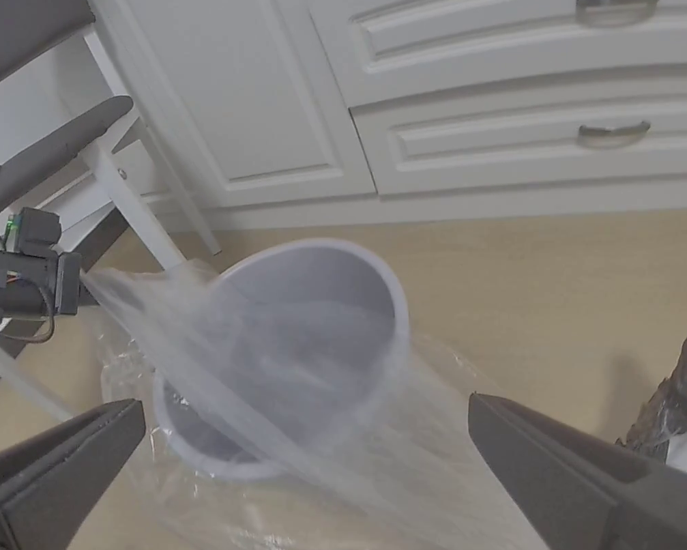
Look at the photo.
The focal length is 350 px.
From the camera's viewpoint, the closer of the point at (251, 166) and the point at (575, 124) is the point at (575, 124).
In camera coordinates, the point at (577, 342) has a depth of 43.1 cm.
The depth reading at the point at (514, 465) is 7.9 cm.
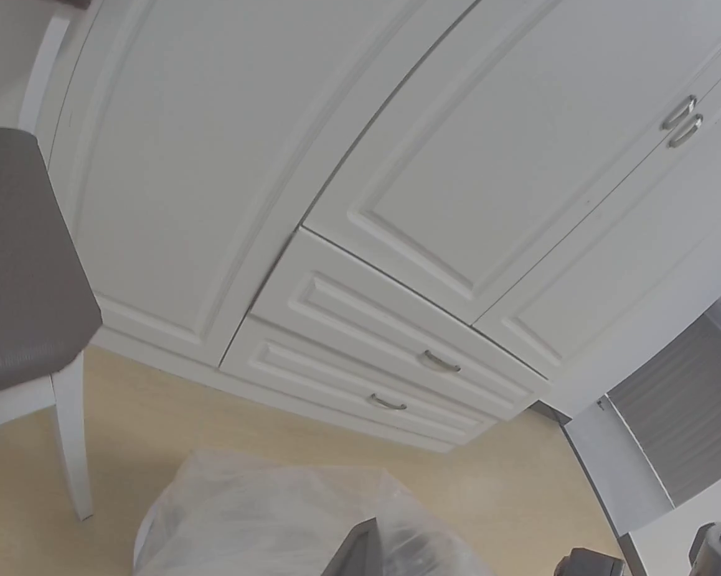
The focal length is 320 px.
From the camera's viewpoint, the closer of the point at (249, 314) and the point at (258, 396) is the point at (249, 314).
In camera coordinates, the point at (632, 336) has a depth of 155.3 cm.
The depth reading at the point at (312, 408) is 75.2 cm.
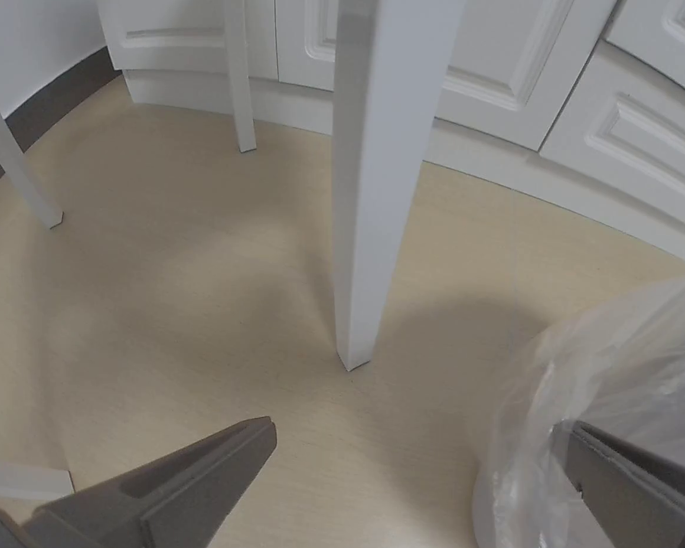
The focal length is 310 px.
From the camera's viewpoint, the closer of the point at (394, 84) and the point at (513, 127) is the point at (394, 84).
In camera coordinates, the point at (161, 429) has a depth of 26.1 cm.
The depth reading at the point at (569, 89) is 27.2 cm.
